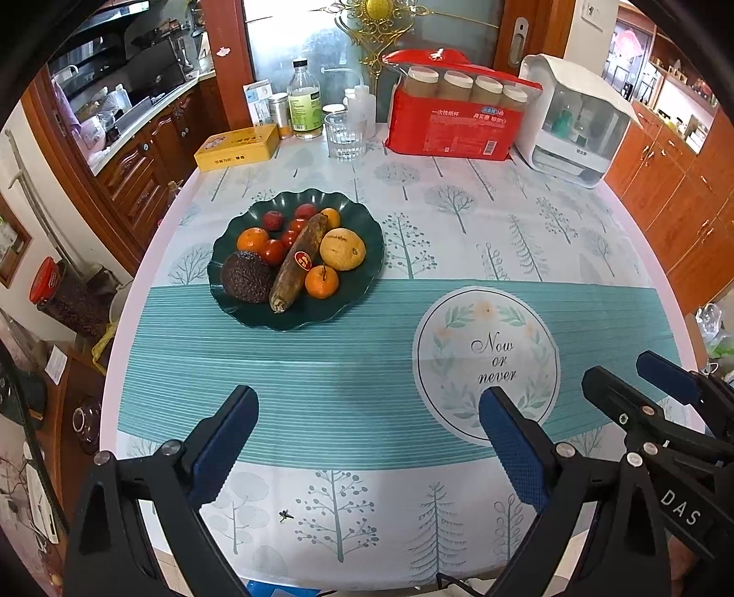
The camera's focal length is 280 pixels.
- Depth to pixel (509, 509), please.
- 223 mm
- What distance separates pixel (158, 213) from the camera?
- 1184 mm
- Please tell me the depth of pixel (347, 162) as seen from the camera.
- 501 mm
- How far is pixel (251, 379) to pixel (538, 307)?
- 387 mm
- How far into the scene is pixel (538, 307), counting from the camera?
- 346 mm
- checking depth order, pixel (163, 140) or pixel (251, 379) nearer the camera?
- pixel (251, 379)
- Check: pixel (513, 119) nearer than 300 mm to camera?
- no
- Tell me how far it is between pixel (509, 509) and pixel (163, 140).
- 1985 mm
